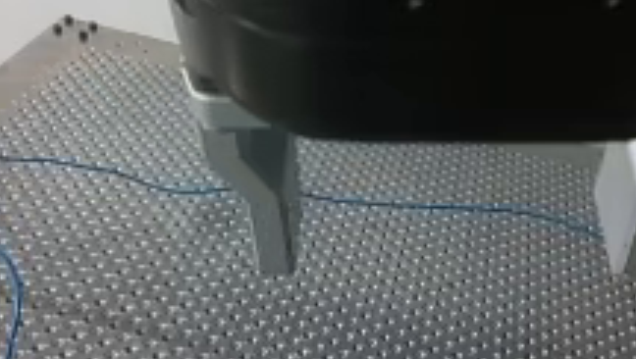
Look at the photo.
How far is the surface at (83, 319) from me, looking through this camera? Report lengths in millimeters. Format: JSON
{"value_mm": 683}
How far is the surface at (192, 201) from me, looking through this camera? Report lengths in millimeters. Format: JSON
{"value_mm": 831}
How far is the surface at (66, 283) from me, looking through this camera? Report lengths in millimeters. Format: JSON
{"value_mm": 714}
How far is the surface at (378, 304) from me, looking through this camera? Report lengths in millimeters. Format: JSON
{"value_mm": 747}
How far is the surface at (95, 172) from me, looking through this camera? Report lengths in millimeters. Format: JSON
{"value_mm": 847}
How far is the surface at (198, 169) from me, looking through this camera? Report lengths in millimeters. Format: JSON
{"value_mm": 877}
